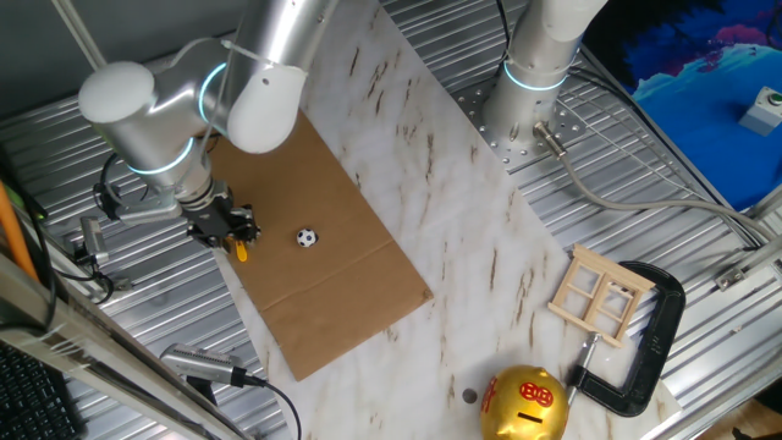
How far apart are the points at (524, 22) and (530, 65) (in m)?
0.079
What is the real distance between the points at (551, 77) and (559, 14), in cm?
16.1
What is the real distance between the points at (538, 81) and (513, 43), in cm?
8.4
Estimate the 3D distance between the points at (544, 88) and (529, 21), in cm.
14.8
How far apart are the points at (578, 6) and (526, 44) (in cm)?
12.3
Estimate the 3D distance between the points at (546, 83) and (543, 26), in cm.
14.0
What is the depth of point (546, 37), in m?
0.964
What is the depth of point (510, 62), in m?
1.073
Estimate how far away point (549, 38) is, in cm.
96.5
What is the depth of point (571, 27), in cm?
94.3
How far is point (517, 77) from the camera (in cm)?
107.4
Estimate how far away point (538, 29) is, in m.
0.963
